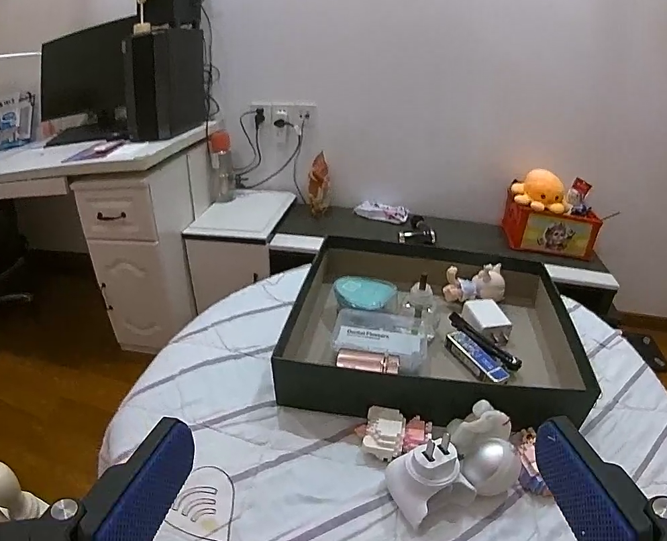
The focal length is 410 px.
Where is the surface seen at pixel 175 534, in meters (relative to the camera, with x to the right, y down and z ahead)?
(-0.113, 0.179, 0.229)

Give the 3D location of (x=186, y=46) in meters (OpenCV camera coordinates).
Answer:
(-0.500, -0.758, 1.185)

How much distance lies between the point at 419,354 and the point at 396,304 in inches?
3.37

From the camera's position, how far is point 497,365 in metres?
0.368

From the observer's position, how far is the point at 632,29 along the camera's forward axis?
1.039 metres

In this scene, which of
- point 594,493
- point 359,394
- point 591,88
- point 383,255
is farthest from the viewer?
point 591,88

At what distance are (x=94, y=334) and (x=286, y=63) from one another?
127.6cm

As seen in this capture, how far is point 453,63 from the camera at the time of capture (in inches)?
49.86

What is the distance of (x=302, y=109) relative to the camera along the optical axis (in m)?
1.430

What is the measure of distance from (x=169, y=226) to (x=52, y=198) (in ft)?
3.681

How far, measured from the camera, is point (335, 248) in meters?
0.514

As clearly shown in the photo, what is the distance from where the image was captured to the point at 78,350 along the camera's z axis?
1.385 metres

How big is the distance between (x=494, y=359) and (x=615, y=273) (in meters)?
1.566

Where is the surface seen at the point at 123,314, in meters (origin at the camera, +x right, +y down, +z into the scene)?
(-0.746, 0.144, 1.324)

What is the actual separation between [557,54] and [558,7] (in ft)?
0.616

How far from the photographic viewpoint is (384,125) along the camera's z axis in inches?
55.82

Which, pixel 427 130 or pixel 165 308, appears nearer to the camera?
pixel 165 308

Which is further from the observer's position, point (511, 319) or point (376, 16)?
point (376, 16)

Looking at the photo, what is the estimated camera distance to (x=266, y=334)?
0.429 metres

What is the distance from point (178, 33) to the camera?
111.5 centimetres

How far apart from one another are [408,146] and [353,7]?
1.808ft

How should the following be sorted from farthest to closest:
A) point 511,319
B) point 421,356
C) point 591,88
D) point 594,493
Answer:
point 591,88, point 511,319, point 421,356, point 594,493

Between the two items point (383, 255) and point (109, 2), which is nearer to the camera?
point (383, 255)
